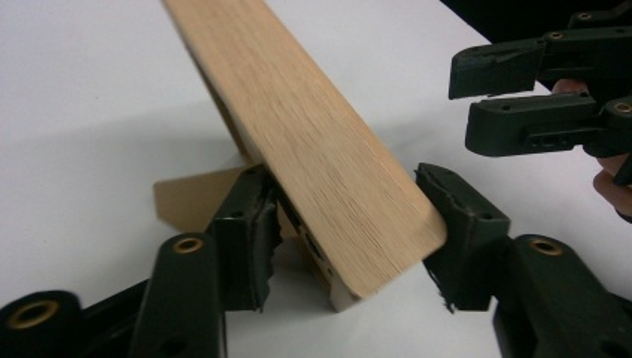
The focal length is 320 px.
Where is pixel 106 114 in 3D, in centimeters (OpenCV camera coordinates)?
(-13.1, -4.1, 20.2)

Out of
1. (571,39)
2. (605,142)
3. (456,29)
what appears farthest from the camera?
(456,29)

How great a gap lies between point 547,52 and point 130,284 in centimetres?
22.3

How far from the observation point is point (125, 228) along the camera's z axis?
0.548ft

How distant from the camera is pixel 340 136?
0.291ft

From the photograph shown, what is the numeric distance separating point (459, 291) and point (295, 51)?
0.080 metres

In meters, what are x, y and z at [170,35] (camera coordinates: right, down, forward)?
(-0.118, -0.117, 0.263)

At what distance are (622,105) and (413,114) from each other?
18.7 cm

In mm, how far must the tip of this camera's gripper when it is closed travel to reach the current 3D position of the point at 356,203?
30

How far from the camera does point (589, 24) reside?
0.152 meters

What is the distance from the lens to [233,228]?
0.234 feet

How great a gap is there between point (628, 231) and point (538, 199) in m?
0.102

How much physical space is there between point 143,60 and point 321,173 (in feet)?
0.717

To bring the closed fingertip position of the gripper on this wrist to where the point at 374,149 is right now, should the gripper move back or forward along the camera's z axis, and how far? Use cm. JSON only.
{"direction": "back", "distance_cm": 2.4}

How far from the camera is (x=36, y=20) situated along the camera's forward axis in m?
0.228

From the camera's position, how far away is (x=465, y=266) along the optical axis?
70 millimetres

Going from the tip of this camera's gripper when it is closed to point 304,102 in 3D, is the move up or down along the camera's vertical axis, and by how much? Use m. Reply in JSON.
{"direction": "up", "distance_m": 0.028}

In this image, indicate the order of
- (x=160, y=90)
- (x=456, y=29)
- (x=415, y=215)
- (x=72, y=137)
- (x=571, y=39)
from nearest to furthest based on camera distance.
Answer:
(x=415, y=215), (x=571, y=39), (x=72, y=137), (x=160, y=90), (x=456, y=29)

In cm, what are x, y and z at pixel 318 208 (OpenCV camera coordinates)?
(0.1, 0.7, 8.0)

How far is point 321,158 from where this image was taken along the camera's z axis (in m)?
0.085

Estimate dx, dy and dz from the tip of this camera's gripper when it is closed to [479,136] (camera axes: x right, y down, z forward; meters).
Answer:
(0.056, -0.024, 0.017)

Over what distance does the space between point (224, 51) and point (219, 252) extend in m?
0.060

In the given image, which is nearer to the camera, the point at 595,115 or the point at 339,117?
the point at 339,117

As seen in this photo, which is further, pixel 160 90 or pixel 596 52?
pixel 160 90

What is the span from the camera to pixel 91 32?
0.238m

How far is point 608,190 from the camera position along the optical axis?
0.575 ft

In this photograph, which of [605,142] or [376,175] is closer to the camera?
[376,175]
